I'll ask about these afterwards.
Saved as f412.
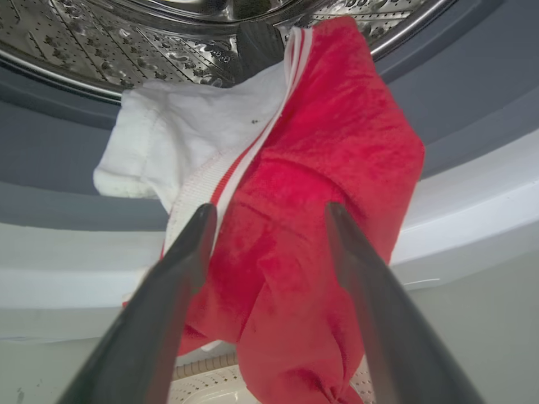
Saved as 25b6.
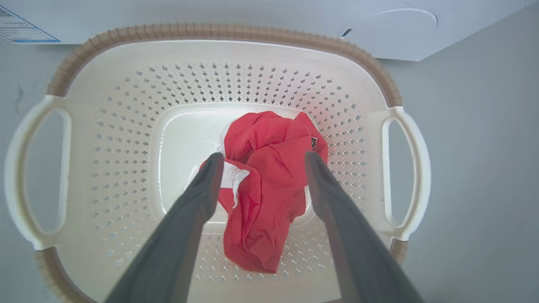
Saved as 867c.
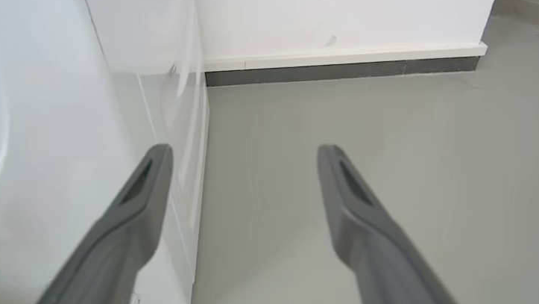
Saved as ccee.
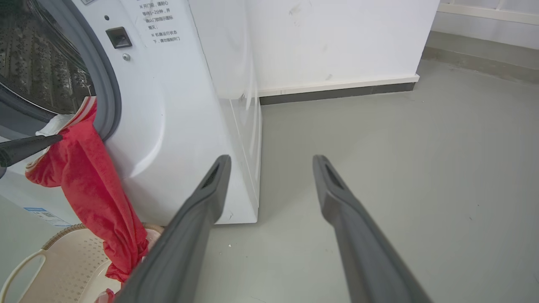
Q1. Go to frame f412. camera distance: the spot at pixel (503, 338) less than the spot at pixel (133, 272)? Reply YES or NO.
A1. NO.

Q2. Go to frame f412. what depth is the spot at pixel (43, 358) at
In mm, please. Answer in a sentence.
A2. The spot at pixel (43, 358) lies at roughly 391mm from the camera.

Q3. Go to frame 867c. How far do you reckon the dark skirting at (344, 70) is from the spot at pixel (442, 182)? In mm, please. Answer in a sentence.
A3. The Euclidean distance from the dark skirting at (344, 70) to the spot at pixel (442, 182) measures 381mm.

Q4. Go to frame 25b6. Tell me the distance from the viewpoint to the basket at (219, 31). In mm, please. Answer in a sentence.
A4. Along the camera's viewing axis, the basket at (219, 31) is 187mm out.

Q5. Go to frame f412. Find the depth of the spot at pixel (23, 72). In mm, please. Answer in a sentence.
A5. In camera coordinates, the spot at pixel (23, 72) has a depth of 146mm.

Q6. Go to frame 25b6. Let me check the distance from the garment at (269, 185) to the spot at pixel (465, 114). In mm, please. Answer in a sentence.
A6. The segment joining the garment at (269, 185) and the spot at pixel (465, 114) has a length of 406mm.

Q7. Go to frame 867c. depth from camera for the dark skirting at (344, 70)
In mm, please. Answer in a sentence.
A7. The distance from the camera to the dark skirting at (344, 70) is 949mm.

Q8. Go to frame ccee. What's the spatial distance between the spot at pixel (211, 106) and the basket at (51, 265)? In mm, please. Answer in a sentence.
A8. The distance separating the spot at pixel (211, 106) and the basket at (51, 265) is roughly 526mm.

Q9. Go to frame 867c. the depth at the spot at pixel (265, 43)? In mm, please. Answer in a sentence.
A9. Measured from the camera, the spot at pixel (265, 43) is 892mm away.

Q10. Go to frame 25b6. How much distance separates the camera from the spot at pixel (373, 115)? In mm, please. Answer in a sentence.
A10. Judging by eye, the spot at pixel (373, 115) is 224mm from the camera.

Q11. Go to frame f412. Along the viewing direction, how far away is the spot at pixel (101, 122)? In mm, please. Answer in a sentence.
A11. Seen from the camera, the spot at pixel (101, 122) lies at a depth of 165mm.

